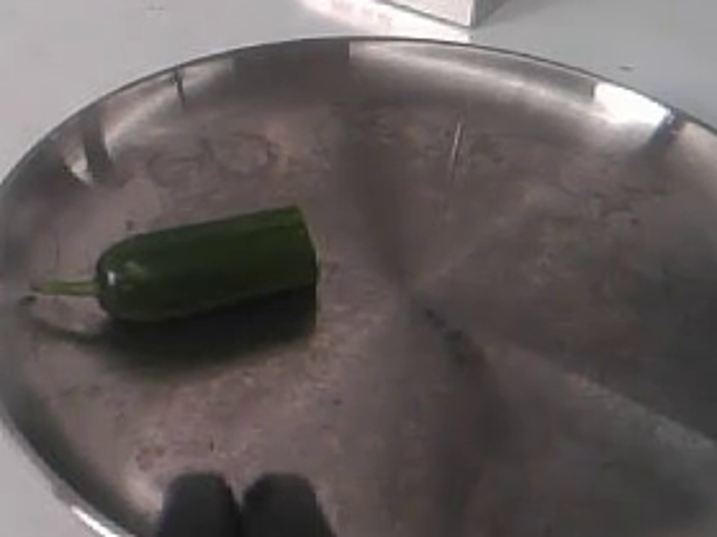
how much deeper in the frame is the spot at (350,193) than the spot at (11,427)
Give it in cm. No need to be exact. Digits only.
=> 11
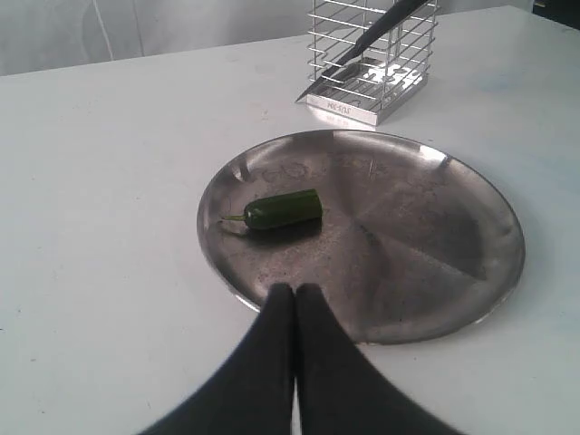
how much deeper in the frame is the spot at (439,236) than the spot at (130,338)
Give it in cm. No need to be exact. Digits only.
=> 8
